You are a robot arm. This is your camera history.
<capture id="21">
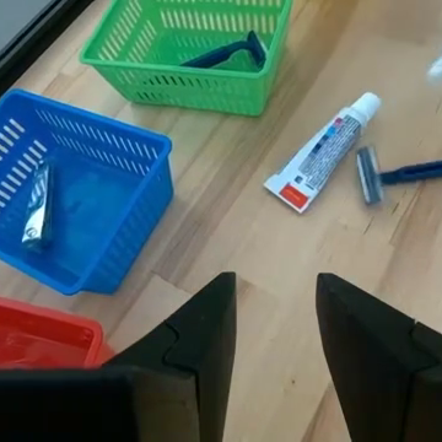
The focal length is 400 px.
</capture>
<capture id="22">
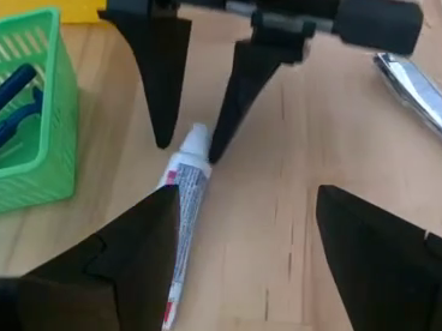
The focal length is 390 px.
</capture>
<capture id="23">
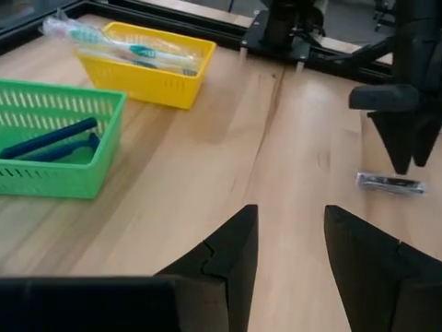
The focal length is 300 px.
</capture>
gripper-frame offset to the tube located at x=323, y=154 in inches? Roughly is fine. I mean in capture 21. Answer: Right 2 in, up 0 in, forward 7 in.
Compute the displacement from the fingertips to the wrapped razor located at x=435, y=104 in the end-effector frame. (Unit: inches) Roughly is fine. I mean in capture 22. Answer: Right 4 in, up 0 in, forward 4 in.
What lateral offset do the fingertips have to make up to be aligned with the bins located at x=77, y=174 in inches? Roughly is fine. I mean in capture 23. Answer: Left 6 in.
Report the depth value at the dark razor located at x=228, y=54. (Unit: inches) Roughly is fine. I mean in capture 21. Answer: About 13 in.
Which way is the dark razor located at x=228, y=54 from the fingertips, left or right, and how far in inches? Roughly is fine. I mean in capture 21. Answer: Left 1 in.
